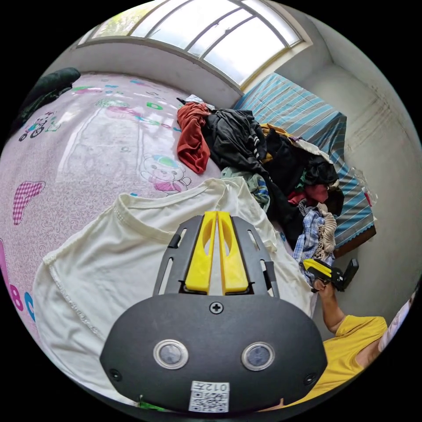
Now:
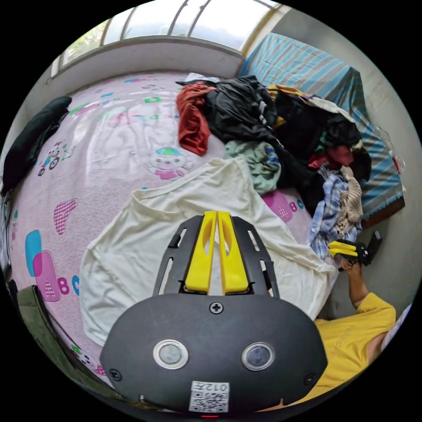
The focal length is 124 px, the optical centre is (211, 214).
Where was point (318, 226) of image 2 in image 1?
[299, 257]
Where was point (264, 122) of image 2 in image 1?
[257, 156]
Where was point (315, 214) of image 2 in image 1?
[296, 246]
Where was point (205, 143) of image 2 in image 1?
[204, 162]
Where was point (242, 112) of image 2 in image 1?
[240, 142]
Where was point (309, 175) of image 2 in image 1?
[291, 209]
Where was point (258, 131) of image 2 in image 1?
[253, 162]
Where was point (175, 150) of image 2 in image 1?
[172, 161]
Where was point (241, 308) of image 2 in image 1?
on the gripper
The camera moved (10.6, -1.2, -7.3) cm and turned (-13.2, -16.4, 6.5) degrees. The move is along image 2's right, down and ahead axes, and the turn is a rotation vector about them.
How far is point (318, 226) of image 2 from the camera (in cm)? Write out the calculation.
In image 1: (299, 257)
Lens distortion: too large to triangulate
Depth by eye ≈ 54.4 cm
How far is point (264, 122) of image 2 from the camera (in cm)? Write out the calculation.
In image 1: (257, 156)
Lens distortion: too large to triangulate
Depth by eye ≈ 57.7 cm
